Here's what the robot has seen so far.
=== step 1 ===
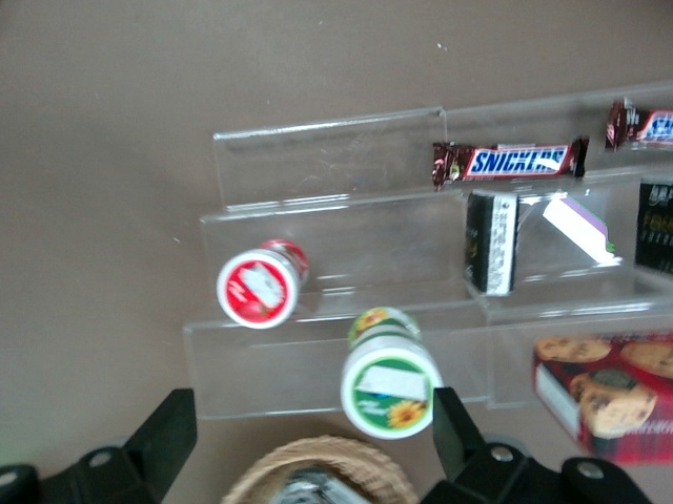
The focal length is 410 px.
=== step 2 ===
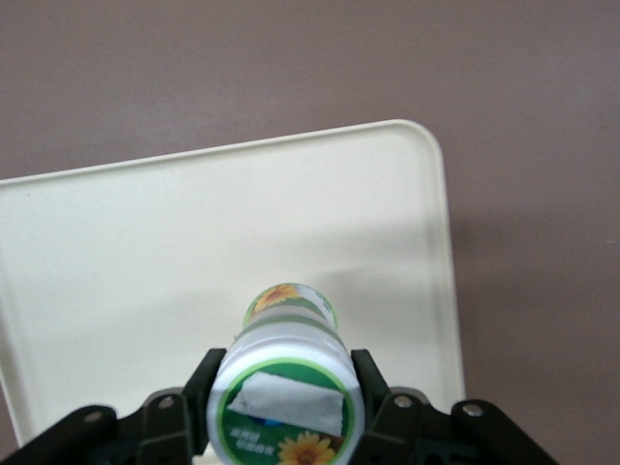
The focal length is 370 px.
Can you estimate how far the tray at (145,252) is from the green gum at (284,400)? Close to 9.0 inches.
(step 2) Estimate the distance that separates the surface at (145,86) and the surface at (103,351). Straight line: 8.8 inches.
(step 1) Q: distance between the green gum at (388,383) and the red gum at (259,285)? Straight line: 4.4 inches.
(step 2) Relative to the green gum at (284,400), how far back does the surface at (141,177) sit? Roughly 6.9 inches.
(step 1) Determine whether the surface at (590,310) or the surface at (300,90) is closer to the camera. The surface at (590,310), I think.
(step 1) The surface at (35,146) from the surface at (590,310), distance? The distance is about 22.2 inches.
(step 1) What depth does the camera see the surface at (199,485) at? Looks like 19.5 inches.
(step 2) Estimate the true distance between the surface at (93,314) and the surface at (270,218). Around 6.8 inches, point to point.
